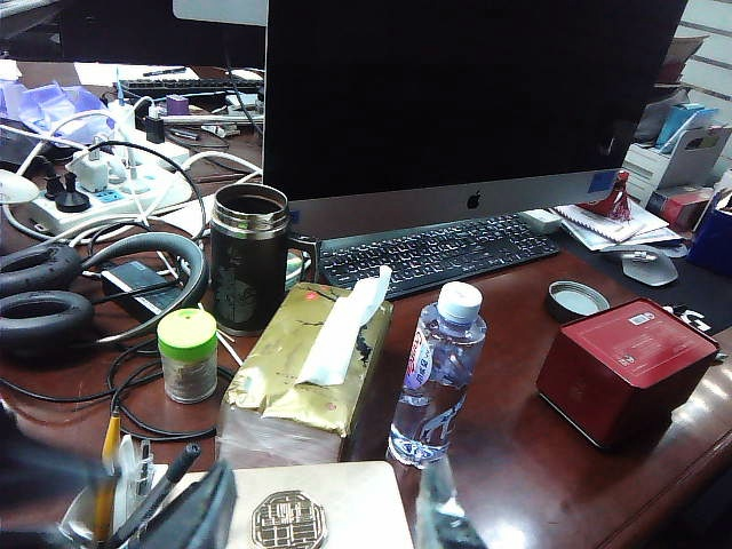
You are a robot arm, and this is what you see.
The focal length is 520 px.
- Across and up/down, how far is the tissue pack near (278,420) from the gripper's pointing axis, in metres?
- 0.068 m to the left / 0.223 m down
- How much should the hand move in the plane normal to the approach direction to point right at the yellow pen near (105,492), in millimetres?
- 153 mm to the left / 192 mm down
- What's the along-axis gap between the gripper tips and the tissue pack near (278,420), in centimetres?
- 21.7 cm
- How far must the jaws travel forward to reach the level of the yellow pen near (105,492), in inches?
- 5.2 in
